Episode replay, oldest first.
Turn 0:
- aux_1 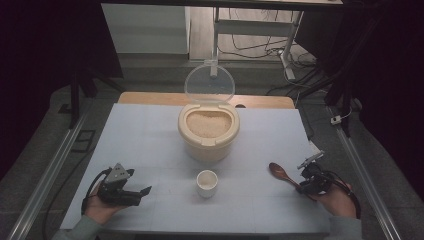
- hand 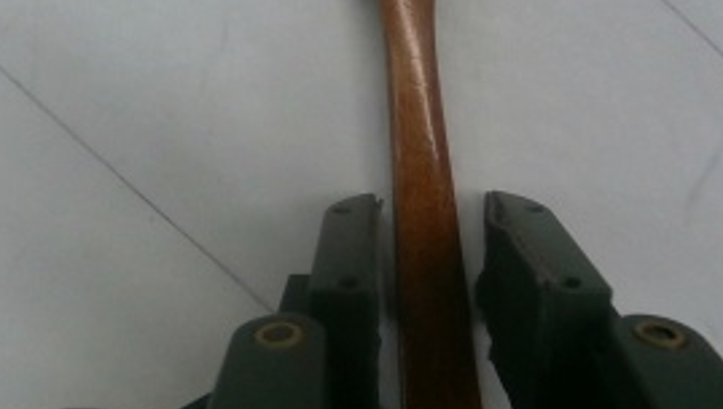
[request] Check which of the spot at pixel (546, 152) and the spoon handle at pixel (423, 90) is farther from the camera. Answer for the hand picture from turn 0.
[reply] the spot at pixel (546, 152)
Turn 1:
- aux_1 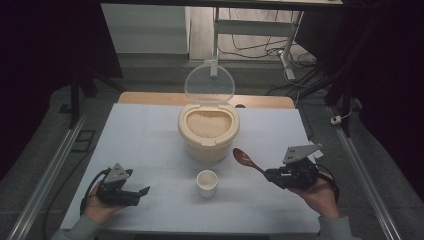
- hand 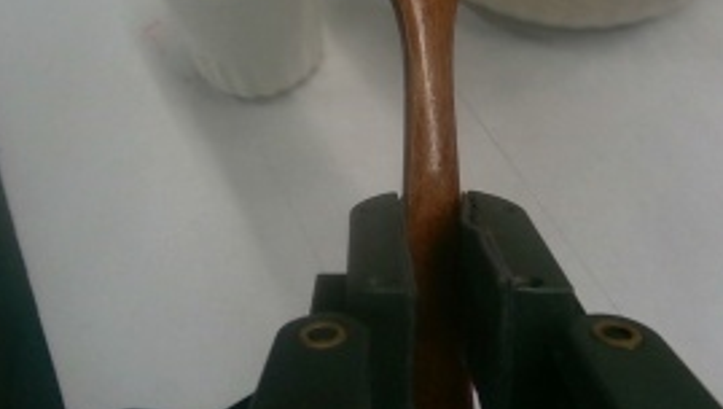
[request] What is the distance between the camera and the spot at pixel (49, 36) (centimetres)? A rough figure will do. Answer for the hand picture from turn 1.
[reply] 30 centimeters
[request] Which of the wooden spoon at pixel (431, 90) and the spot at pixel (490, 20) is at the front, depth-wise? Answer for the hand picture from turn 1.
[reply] the wooden spoon at pixel (431, 90)
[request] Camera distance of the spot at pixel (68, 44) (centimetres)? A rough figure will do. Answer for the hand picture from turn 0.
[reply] 11 centimeters
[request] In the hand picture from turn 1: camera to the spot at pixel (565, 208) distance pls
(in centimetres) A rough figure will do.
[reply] 24 centimeters
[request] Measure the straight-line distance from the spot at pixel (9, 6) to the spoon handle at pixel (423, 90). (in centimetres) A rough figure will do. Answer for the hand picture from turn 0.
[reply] 8 centimeters
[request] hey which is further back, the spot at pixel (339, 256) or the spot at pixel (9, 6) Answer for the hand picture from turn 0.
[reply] the spot at pixel (9, 6)
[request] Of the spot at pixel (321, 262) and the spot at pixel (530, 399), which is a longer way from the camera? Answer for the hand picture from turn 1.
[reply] the spot at pixel (321, 262)
